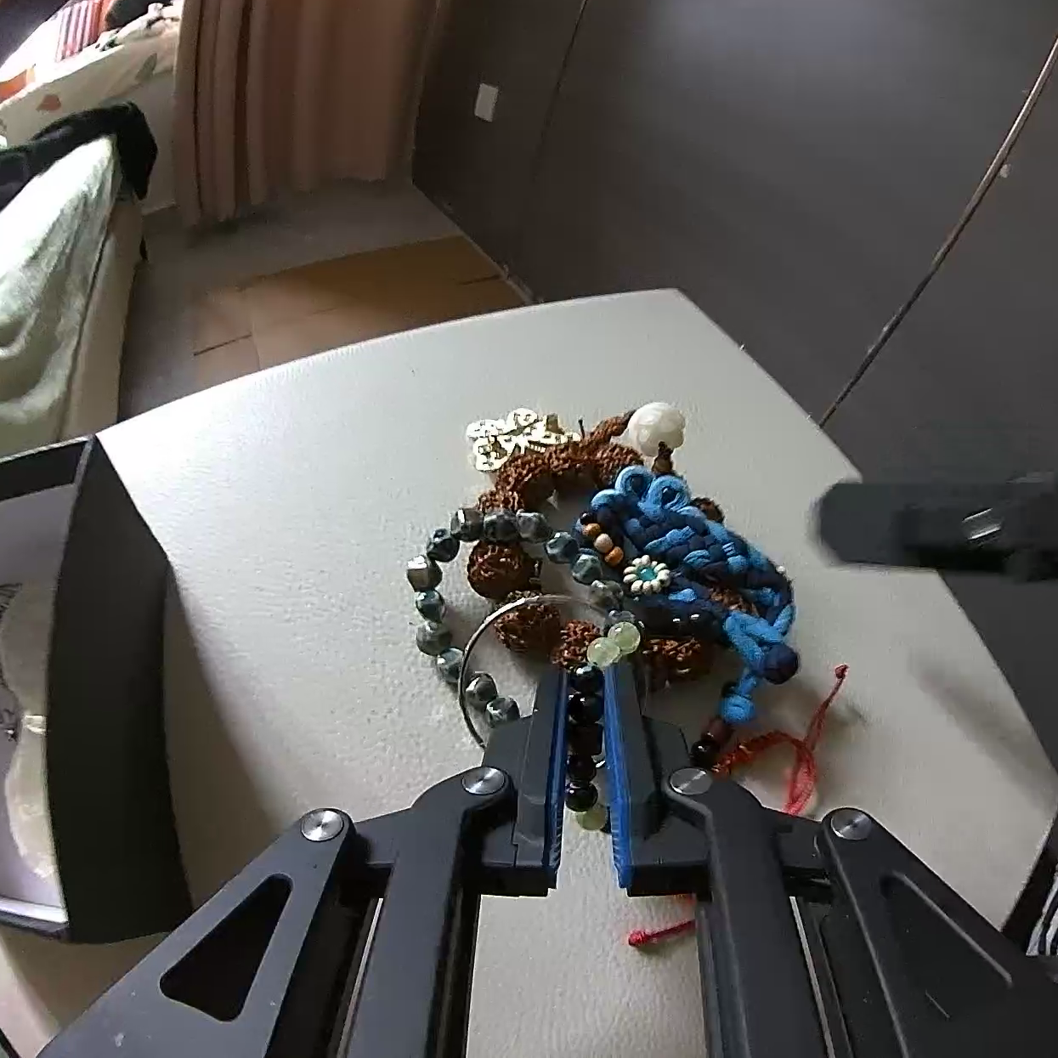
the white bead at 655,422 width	1.9 centimeters
